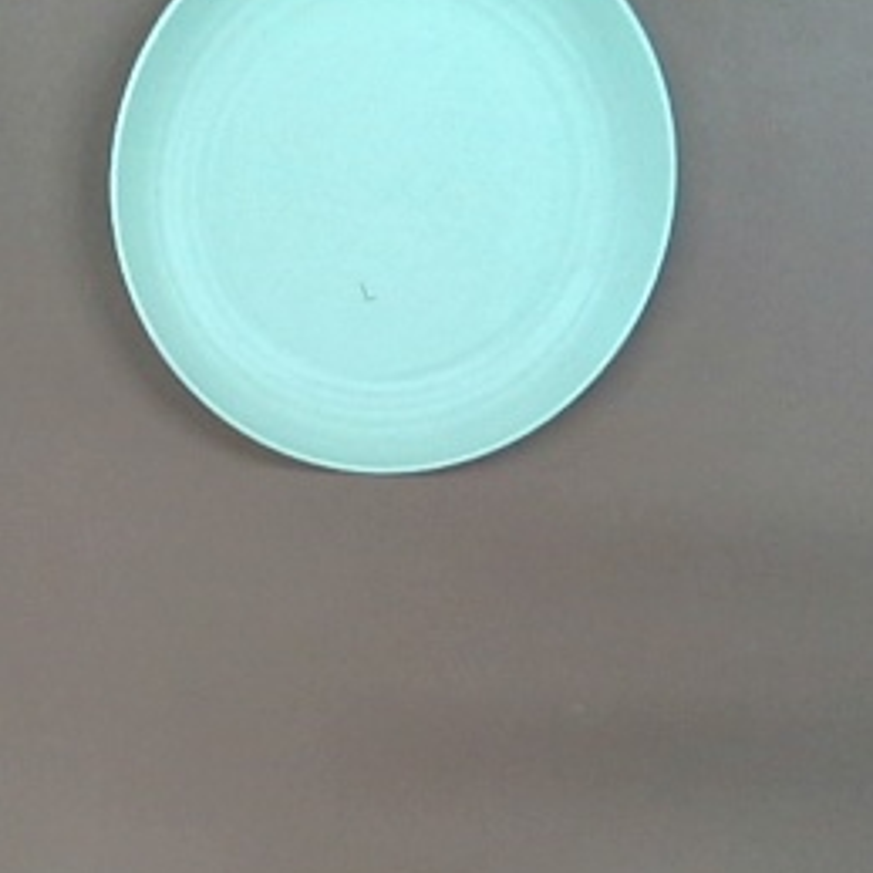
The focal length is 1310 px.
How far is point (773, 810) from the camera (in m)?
0.626
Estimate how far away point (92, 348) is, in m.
0.560
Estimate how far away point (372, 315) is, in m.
0.550
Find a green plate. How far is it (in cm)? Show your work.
Pixel: (392, 176)
Endpoints: (109, 178), (679, 178)
Size in pixels = 679 − 109 = 570 px
Actual size ≈ 22.8 cm
Distance from the camera = focal length × actual size ÷ size in pixels = 1310 × 22.8 ÷ 570 = 52.4 cm
